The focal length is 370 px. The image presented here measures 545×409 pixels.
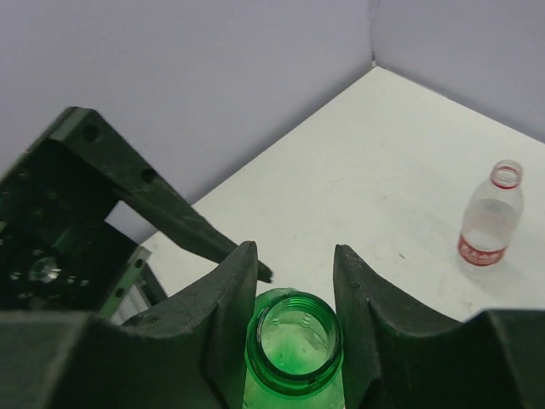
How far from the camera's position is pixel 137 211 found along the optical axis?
0.628 ft

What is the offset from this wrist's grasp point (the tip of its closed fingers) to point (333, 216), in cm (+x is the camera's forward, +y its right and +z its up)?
(53.8, 10.6, -0.3)

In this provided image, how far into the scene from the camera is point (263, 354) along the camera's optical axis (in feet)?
0.355

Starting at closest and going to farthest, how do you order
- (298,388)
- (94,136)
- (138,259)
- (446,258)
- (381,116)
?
(298,388) < (94,136) < (138,259) < (446,258) < (381,116)

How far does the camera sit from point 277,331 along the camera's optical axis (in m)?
0.118

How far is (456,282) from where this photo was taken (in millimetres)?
552

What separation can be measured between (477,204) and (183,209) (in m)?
0.387

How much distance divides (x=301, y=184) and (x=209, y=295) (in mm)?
668

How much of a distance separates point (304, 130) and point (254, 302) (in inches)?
29.25

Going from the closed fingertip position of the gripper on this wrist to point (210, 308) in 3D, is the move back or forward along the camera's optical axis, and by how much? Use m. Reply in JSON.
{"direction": "back", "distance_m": 0.066}

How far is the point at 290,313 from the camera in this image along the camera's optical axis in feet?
0.391

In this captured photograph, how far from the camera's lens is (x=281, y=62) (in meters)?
0.743

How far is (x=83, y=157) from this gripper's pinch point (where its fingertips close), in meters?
0.105

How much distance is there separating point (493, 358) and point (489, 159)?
74.0 cm

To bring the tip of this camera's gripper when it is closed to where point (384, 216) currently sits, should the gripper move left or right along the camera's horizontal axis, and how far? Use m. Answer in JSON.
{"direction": "right", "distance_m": 0.194}

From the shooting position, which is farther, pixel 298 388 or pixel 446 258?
pixel 446 258

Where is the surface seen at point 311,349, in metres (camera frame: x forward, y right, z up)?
(0.115, 0.012, -0.046)

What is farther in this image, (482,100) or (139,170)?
(482,100)

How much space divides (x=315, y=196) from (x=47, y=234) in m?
0.578

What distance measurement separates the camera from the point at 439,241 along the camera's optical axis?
0.597 m

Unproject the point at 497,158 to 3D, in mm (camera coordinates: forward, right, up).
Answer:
(654, 420, 87)

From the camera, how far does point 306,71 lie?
2.598ft

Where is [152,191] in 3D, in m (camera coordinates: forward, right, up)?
(0.189, -0.059, 0.007)

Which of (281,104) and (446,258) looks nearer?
(446,258)

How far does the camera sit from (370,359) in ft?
0.231

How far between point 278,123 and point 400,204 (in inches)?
13.11

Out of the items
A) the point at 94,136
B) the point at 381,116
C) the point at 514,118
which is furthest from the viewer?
the point at 381,116
